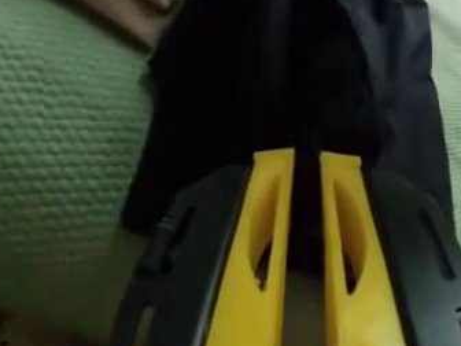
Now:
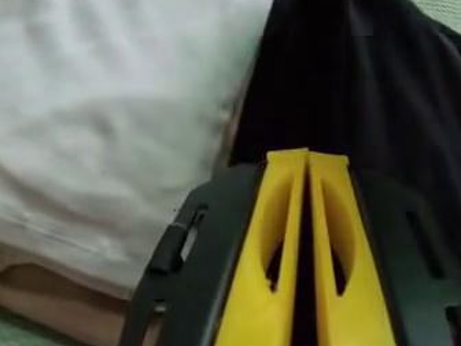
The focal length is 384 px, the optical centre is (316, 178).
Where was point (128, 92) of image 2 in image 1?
out of view
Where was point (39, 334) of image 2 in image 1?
[55, 1]
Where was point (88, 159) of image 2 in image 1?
out of view
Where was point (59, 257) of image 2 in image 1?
out of view
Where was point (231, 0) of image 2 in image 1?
out of view
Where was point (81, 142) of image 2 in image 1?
out of view
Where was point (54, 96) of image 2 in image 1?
out of view
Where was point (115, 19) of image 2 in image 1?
out of view
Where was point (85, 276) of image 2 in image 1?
out of view
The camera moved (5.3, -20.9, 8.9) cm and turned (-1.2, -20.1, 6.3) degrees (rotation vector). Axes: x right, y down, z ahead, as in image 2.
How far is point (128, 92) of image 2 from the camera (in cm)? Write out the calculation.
Match in image 1: out of view, so can't triangulate
Estimated depth ≈ 19.9 cm
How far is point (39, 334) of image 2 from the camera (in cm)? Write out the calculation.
Match in image 1: (55, 1)
Lens distortion: too large to triangulate
Estimated depth ≈ 18.4 cm
